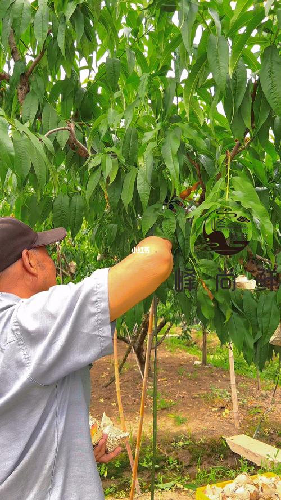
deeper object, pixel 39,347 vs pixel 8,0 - pixel 8,0
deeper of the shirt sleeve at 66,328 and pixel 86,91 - pixel 86,91
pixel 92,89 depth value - 1.78 meters
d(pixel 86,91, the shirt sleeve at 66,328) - 0.71 meters
